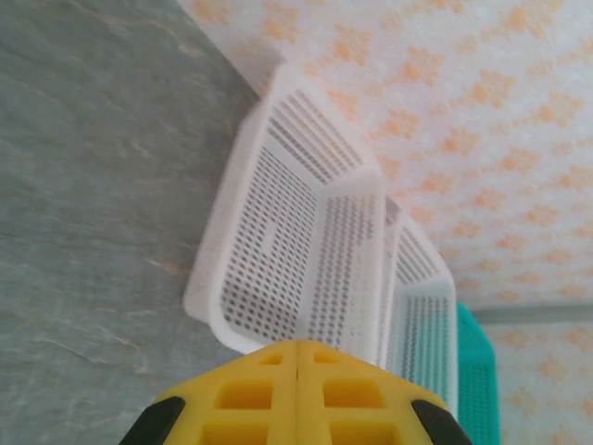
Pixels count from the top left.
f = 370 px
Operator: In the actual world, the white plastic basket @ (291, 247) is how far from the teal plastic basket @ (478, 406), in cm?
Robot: 63.9 cm
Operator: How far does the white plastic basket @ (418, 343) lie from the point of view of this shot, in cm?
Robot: 70.5 cm
